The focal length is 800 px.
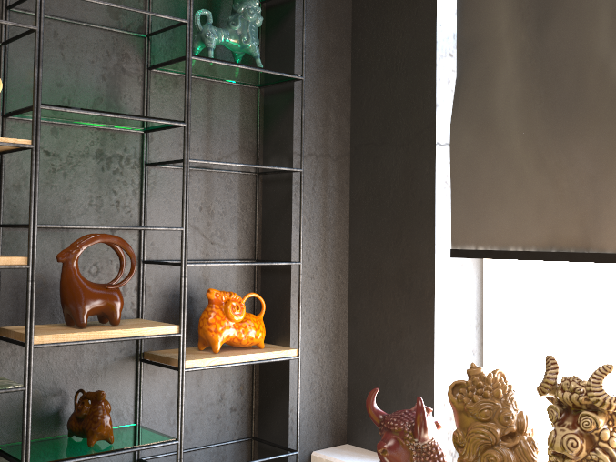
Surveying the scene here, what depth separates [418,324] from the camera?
2913 millimetres

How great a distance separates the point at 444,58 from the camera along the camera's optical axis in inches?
114

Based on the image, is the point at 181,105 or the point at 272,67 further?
the point at 272,67

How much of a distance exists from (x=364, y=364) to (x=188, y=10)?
1.47 metres

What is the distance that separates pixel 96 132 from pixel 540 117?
1448mm

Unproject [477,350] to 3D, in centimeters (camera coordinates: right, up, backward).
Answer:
(63, -44, -302)

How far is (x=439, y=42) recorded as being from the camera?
287 centimetres

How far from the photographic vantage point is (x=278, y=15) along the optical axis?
307 cm

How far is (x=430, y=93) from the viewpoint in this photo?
2.88m

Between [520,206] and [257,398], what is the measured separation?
4.11 ft

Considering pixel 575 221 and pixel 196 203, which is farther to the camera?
pixel 196 203

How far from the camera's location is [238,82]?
119 inches

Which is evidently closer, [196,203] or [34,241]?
[34,241]

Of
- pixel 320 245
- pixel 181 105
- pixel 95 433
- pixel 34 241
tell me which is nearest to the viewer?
pixel 34 241

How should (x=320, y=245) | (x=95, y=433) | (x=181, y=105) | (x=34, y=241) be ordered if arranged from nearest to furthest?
(x=34, y=241) < (x=95, y=433) < (x=181, y=105) < (x=320, y=245)

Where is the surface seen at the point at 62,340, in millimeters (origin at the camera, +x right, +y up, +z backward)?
(-704, -313, -2321)

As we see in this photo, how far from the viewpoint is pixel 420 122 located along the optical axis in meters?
2.91

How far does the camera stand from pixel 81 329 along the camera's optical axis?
2.43 metres

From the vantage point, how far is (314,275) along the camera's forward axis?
3065mm

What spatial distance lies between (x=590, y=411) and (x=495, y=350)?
4.22 feet

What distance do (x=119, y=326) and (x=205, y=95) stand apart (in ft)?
3.03

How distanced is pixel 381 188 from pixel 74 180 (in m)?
1.13

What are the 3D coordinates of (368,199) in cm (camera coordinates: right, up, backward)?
(24, 12, -311)
